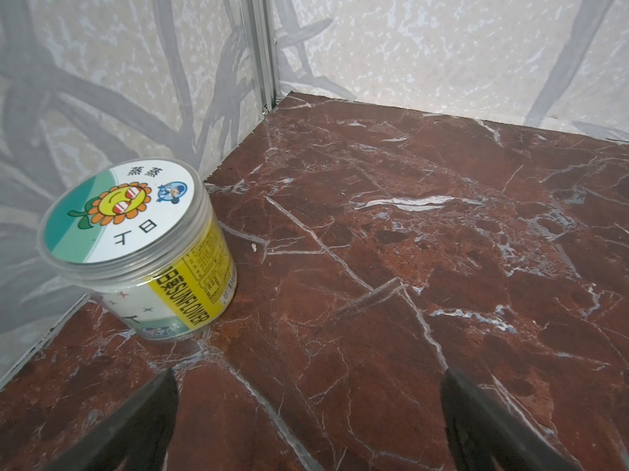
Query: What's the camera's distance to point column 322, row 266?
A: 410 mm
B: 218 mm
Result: B
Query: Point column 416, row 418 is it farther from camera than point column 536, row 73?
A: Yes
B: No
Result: B
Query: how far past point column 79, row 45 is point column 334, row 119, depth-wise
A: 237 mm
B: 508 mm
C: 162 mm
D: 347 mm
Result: C
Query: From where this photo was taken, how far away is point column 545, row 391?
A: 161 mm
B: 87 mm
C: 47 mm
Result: A
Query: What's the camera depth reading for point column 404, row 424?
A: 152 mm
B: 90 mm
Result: A
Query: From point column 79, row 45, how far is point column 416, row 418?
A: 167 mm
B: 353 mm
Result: B
